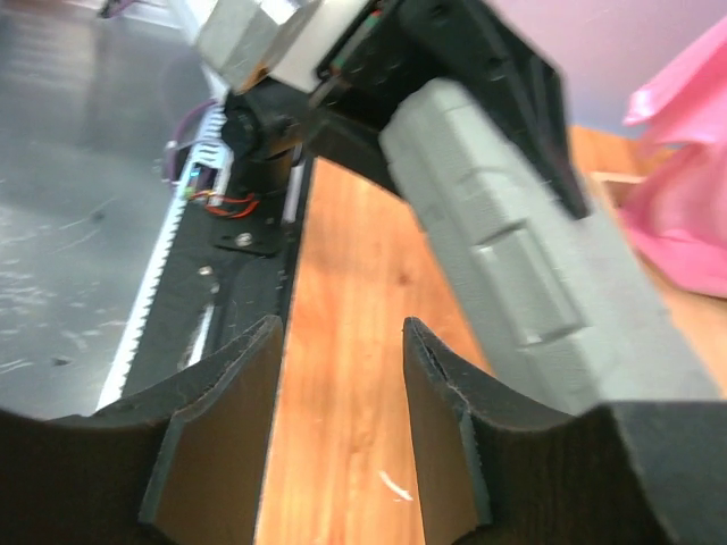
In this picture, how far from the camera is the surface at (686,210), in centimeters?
About 52.4 cm.
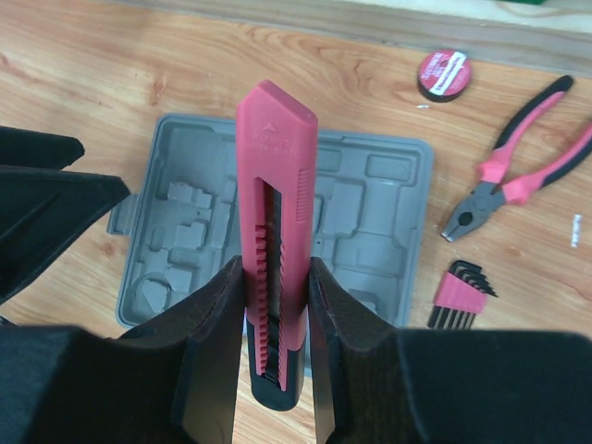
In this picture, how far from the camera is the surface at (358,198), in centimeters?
About 29.9 cm.
